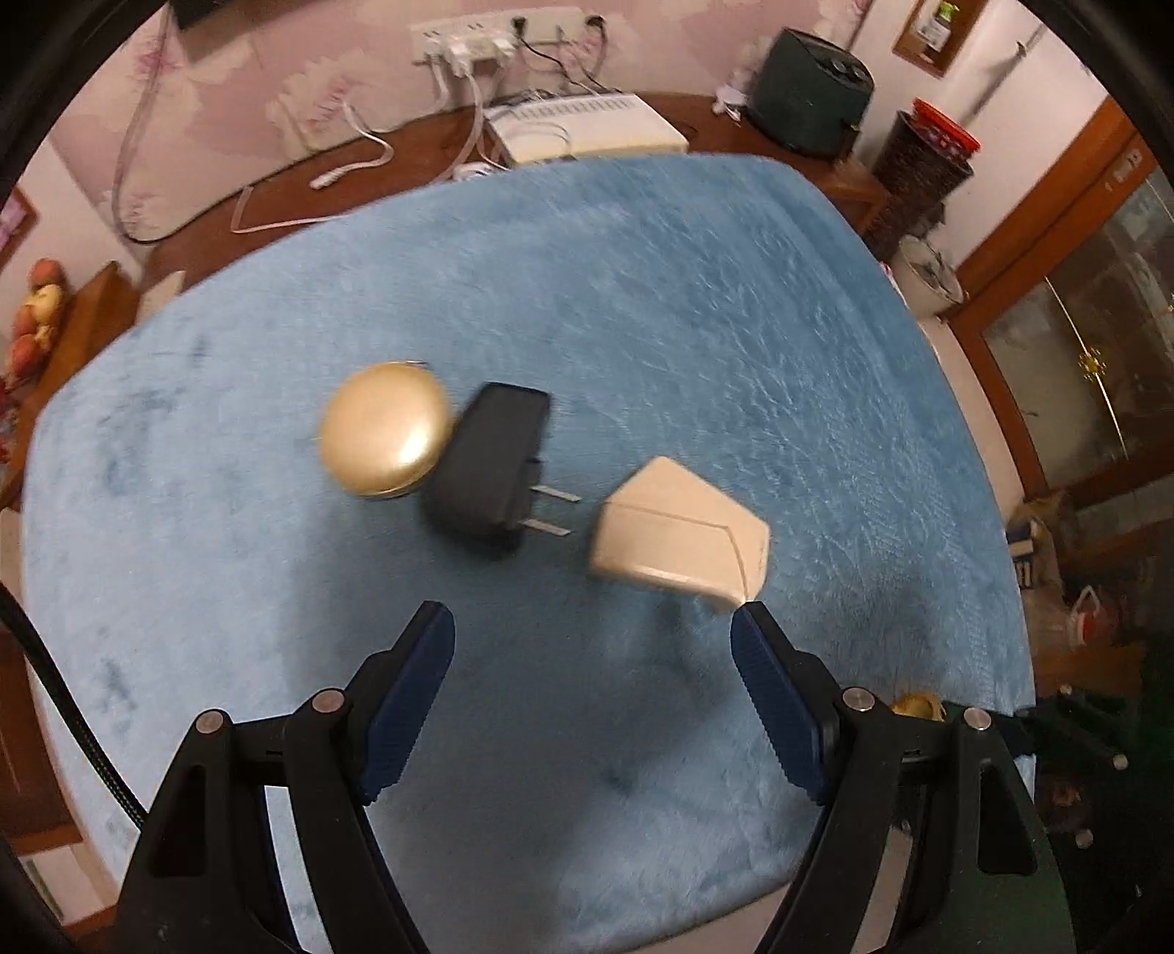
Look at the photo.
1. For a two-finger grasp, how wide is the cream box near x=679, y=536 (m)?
0.039 meters
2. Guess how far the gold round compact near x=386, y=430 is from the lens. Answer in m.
0.152 meters
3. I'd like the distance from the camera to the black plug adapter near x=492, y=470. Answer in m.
0.145 meters
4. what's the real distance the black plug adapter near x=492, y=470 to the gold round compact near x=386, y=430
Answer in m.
0.045 meters
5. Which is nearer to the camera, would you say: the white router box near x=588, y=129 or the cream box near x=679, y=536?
the cream box
